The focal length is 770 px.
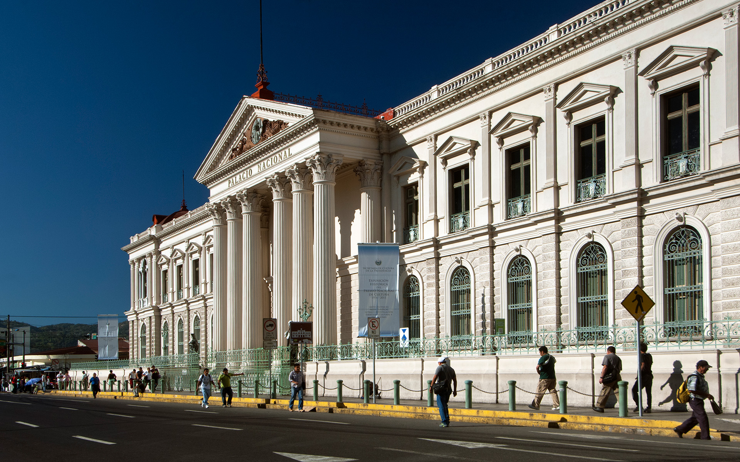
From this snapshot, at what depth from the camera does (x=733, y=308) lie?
67.9 feet

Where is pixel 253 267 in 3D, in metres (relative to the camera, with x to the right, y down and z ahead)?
(-6.41, 2.00, 42.03)

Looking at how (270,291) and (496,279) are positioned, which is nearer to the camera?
(496,279)

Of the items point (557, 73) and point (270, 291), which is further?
point (270, 291)

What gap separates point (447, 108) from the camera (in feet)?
108

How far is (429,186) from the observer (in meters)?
33.6

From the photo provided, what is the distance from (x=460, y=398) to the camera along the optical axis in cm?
2478

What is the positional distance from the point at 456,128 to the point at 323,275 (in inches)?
359

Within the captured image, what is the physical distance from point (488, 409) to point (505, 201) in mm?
11104

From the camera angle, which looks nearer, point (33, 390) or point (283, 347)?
point (283, 347)

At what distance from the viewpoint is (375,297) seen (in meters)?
28.9

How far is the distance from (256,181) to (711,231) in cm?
2521

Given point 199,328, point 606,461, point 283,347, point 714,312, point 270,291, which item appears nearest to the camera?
point 606,461

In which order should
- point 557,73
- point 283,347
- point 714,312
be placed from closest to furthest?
point 714,312 → point 557,73 → point 283,347

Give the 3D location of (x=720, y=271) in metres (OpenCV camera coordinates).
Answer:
(9.71, 1.12, 21.20)

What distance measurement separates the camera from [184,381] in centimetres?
4303

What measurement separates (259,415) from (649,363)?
38.0 ft

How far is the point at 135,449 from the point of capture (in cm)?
1413

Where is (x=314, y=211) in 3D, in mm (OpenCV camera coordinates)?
(-2632, -938, 36219)

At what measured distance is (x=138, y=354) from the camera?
69000mm

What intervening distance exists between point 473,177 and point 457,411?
13.6 metres

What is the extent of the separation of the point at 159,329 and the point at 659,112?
51.5 meters

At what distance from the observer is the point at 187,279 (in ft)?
197
